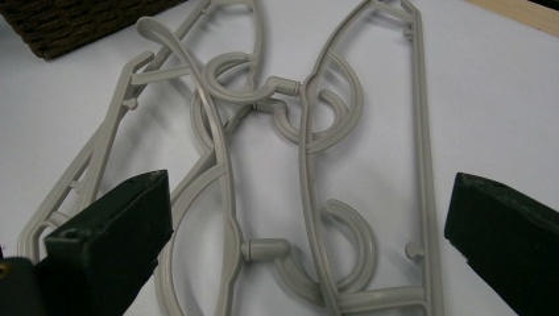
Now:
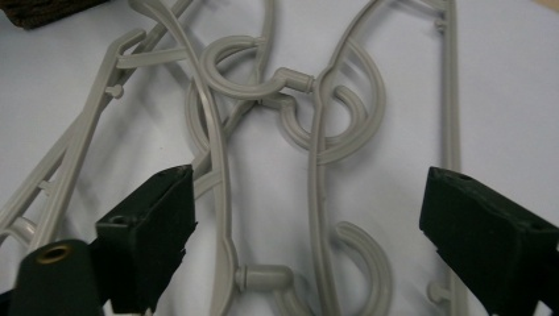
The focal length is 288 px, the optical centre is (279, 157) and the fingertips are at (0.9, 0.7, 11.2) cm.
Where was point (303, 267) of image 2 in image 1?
[299, 239]
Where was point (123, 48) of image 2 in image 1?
[135, 67]
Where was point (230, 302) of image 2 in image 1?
[237, 270]
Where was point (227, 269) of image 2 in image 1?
[234, 243]
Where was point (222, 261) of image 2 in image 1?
[229, 237]
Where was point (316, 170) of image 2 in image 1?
[305, 159]
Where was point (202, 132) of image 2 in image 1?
[206, 134]
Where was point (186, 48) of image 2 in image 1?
[189, 64]
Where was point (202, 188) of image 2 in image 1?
[210, 179]
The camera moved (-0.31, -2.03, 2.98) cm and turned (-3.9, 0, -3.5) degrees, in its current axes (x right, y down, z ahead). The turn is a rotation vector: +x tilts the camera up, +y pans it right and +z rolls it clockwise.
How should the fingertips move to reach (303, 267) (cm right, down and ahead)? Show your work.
Match in image 1: (299, 239)
Lens distortion: small
Without the rotation = (299, 239) rotated by (3.9, 0, 3.5) degrees = (294, 219)
Disparity in y = 219 - 267 = -48 px
Pixels from centre = 219 - 157 = 62 px
Depth = (focal length · move down - pixels from centre · move ahead) / disparity = (288 · (-2.03) - 62 · 2.98) / (-48) = (-584.64 - 184.76) / (-48) = -769.4 / (-48) = 16.0 cm
Right of the camera = (x - centre x) · depth / focal length = (303 - 279) · 16.0 / 288 = 1.3 cm
Down from the camera = (y - centre y) · depth / focal length = (267 - 157) · 16.0 / 288 = 6.1 cm
From the fingertips = (right, down, depth) - fingertips = (1.3, 6.1, 16.0) - (0.9, 0.7, 11.2) = (0.4, 5.4, 4.8) cm
Would closing now pinch that exact spot? no
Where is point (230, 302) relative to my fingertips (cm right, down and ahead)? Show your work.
Match in image 1: (237, 270)
Lens distortion: small
Without the rotation = (237, 270) rotated by (3.9, 0, 3.5) degrees = (232, 245)
Disparity in y = 245 - 302 = -57 px
Pixels from centre = 245 - 157 = 88 px
Depth = (focal length · move down - pixels from centre · move ahead) / disparity = (288 · (-2.03) - 88 · 2.98) / (-57) = (-584.64 - 262.24) / (-57) = -846.88 / (-57) = 14.9 cm
Right of the camera = (x - centre x) · depth / focal length = (230 - 279) · 14.9 / 288 = -2.5 cm
Down from the camera = (y - centre y) · depth / focal length = (302 - 157) · 14.9 / 288 = 7.5 cm
From the fingertips = (right, down, depth) - fingertips = (-2.5, 7.5, 14.9) - (0.9, 0.7, 11.2) = (-3.4, 6.8, 3.7) cm
Would closing now pinch that exact spot? no
